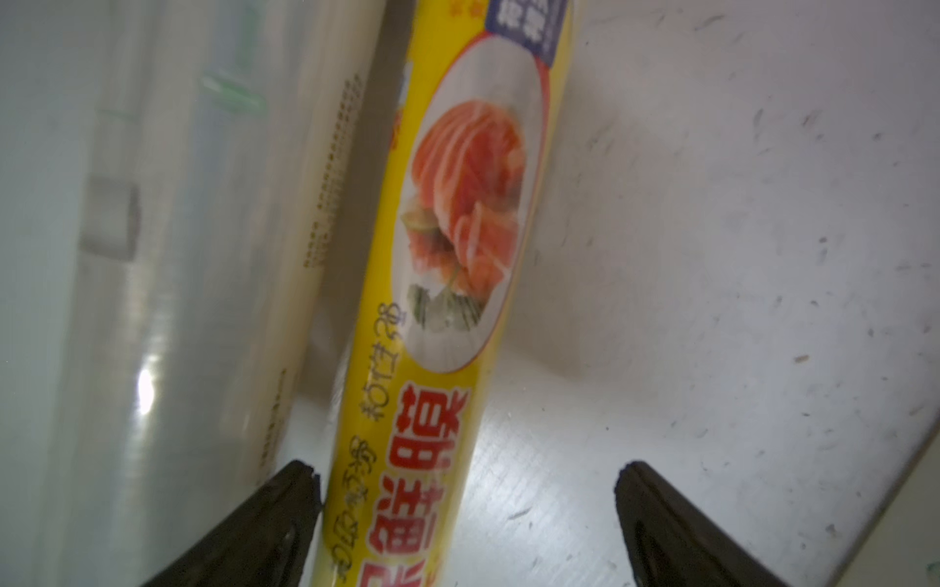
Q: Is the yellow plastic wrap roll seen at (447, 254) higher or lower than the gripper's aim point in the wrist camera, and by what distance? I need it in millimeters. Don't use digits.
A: Sixty-three millimetres up
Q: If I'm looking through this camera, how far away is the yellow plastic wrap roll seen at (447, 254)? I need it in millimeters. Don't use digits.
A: Sixty-nine millimetres
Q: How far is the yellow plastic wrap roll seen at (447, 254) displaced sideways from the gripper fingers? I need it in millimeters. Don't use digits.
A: Five millimetres left
